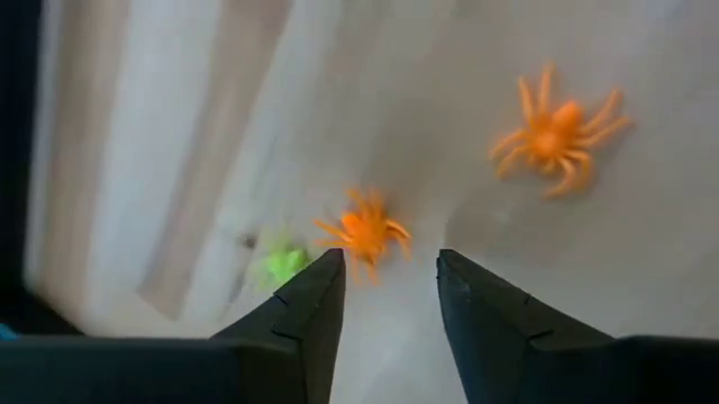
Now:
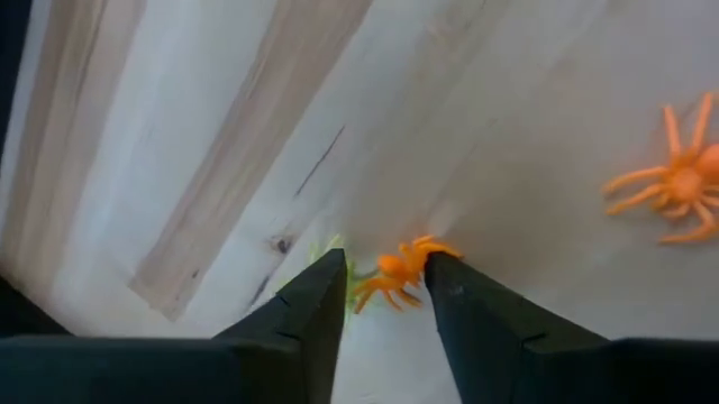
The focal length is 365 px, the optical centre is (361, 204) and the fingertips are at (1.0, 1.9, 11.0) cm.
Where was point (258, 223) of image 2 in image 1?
[230, 226]
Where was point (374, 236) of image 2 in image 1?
[319, 221]
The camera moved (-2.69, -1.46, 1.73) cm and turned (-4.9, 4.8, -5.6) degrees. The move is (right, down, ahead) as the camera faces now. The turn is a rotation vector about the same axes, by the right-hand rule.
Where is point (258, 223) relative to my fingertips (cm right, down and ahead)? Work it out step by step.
Match in image 1: (230, 226)
Lens distortion: small
Corrected for the turn = (230, 226) rotated by (4.9, -4.8, 5.6) degrees = (194, 180)
Disparity in x = 194 − 258 = -64 px
Pixels from centre = 194 − 361 = -167 px
Depth = (focal length × move right − pixels from centre × move ahead) / disparity = (365 × (-2.69) − (-167) × 1.73) / (-64) = (-981.85 − (-288.91)) / (-64) = -692.94 / (-64) = 10.8 cm
Right of the camera = (x − centre x) × depth / focal length = (258 − 361) × 10.8 / 365 = -3.0 cm
Down from the camera = (y − centre y) × depth / focal length = (223 − 204) × 10.8 / 365 = 0.6 cm
Offset = (right, down, depth) − fingertips = (-3.0, 0.6, 10.8) − (1.0, 1.9, 11.0) = (-4.0, -1.3, -0.2) cm
Is that point where the fingertips would close? maybe
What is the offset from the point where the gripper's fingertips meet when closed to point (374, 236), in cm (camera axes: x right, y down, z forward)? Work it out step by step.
Match in image 1: (319, 221)
Lens distortion: small
Corrected for the turn = (319, 221) rotated by (4.9, -4.8, 5.6) degrees = (288, 184)
Disparity in x = 288 − 374 = -86 px
Pixels from centre = 288 − 361 = -73 px
Depth = (focal length × move right − pixels from centre × move ahead) / disparity = (365 × (-2.69) − (-73) × 1.73) / (-86) = (-981.85 − (-126.29)) / (-86) = -855.56 / (-86) = 9.9 cm
Right of the camera = (x − centre x) × depth / focal length = (374 − 361) × 9.9 / 365 = 0.4 cm
Down from the camera = (y − centre y) × depth / focal length = (236 − 204) × 9.9 / 365 = 0.9 cm
Offset = (right, down, depth) − fingertips = (0.4, 0.9, 9.9) − (1.0, 1.9, 11.0) = (-0.6, -1.0, -1.1) cm
Is that point where the fingertips would close? maybe
